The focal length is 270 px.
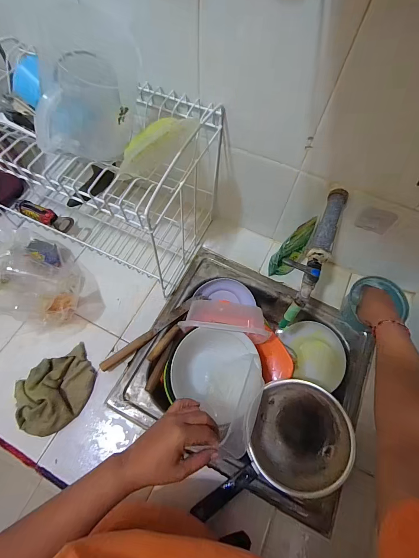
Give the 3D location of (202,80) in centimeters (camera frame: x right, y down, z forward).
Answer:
(-1.0, -31.0, 42.8)

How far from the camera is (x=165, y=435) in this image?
36.4 centimetres

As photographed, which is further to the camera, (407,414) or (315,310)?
(315,310)

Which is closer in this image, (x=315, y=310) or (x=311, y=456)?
(x=311, y=456)

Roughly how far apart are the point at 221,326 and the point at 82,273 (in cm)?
34.9

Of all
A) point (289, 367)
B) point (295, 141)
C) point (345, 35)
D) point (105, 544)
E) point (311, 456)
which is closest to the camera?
point (105, 544)

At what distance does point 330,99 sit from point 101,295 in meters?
0.559

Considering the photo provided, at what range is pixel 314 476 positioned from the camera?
0.495 metres

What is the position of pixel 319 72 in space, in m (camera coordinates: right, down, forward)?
(0.143, -0.269, 0.357)

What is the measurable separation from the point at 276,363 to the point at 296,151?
0.427m

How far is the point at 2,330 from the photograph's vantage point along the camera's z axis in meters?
0.554

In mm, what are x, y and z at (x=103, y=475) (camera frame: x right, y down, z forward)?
(-131, 242, 338)

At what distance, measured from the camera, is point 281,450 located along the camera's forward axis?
0.528m

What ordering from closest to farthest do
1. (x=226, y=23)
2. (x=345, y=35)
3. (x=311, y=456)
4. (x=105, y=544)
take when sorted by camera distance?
(x=105, y=544) < (x=345, y=35) < (x=226, y=23) < (x=311, y=456)

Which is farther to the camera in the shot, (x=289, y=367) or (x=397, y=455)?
(x=289, y=367)

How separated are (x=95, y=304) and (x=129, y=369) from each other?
0.559ft

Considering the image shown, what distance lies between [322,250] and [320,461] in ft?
1.274

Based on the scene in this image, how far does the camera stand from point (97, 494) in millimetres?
326

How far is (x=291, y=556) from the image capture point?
44.2 cm

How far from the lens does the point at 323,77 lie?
14.09 inches

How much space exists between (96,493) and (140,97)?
1.953 ft

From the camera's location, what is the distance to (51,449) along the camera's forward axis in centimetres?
49.0

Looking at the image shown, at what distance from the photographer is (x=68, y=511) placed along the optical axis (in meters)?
0.309
